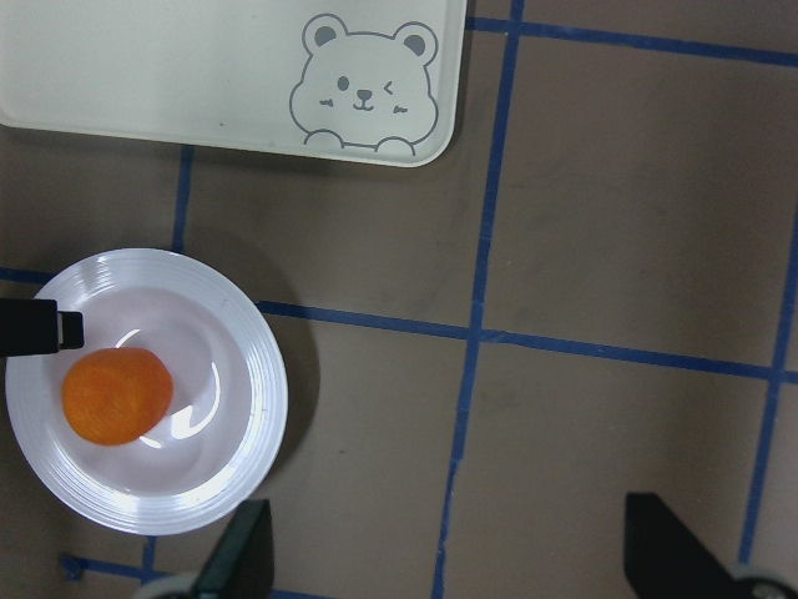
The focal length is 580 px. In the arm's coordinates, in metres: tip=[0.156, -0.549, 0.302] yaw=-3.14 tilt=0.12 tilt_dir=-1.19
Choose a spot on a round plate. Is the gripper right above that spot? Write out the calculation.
Round plate: pixel (183, 474)
Going straight down, the gripper lands at: (435, 370)
Error right in the image ≈ -0.204 m
Error up in the image ≈ -0.081 m
Image right, in the arm's axes = (cos(yaw), sin(yaw)) = (cos(-3.14), sin(-3.14)) = (-1.000, -0.002)
Image up, in the arm's axes = (-sin(yaw), cos(yaw)) = (0.002, -1.000)
Move = error right × image right + error up × image up = -0.204 × (-1.000, -0.002) + (-0.081) × (0.002, -1.000) = (0.204, 0.081) m
Target = tip + move = (0.156, -0.549) + (0.204, 0.081) = (0.360, -0.468) m
Distance to move = √(0.204² + 0.081²) = 0.219 m
Lined up (within 0.02 m)? 0.219 ≥ 0.02, so no
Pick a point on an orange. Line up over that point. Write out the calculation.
Orange: pixel (117, 389)
Going straight down, the gripper lands at: (435, 370)
Error right in the image ≈ -0.224 m
Error up in the image ≈ -0.003 m
Image right, in the arm's axes = (cos(yaw), sin(yaw)) = (cos(-3.14), sin(-3.14)) = (-1.000, -0.002)
Image up, in the arm's axes = (-sin(yaw), cos(yaw)) = (0.002, -1.000)
Move = error right × image right + error up × image up = -0.224 × (-1.000, -0.002) + (-0.003) × (0.002, -1.000) = (0.224, 0.003) m
Target = tip + move = (0.156, -0.549) + (0.224, 0.003) = (0.380, -0.546) m
Distance to move = √(0.224² + 0.003²) = 0.224 m
Lined up before moving (within 0.02 m)? 0.224 ≥ 0.02, so no
